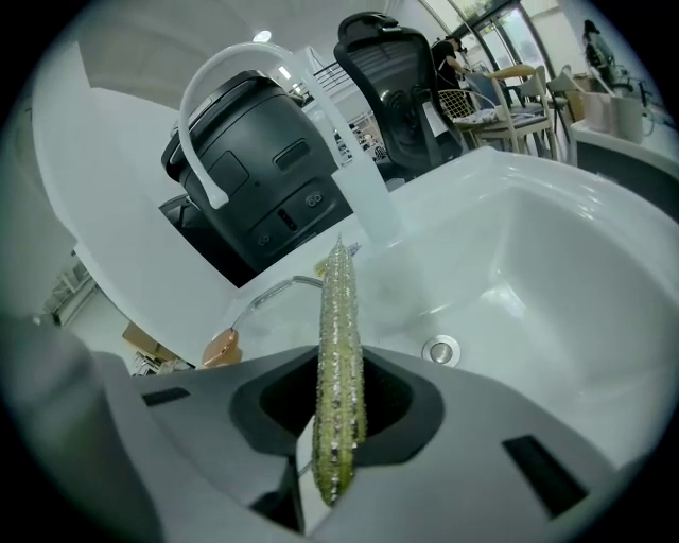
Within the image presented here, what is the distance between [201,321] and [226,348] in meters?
0.328

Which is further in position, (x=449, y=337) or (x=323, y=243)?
(x=323, y=243)

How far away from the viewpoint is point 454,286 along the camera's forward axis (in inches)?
9.00

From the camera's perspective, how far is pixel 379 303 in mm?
252

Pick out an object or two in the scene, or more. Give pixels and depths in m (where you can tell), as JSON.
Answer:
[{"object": "lid", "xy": [265, 301], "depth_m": 0.312}, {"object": "thin green sponge", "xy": [340, 319]}]

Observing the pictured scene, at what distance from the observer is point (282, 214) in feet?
1.707

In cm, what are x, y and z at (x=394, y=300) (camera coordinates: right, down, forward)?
(8.7, 5.4, 24.7)

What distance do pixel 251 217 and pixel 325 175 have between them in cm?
29.4

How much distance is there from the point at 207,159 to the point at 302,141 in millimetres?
332

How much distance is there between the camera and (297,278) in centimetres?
28.3

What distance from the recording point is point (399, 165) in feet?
2.145

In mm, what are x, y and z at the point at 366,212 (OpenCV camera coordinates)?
(35, -73, 206)

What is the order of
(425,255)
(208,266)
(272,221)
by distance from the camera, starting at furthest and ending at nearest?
(272,221) → (208,266) → (425,255)

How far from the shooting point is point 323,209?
1.762 feet

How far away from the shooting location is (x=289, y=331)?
0.300m

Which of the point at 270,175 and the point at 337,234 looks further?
the point at 270,175

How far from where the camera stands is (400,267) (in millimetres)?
222

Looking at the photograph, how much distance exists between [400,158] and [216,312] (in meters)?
0.929
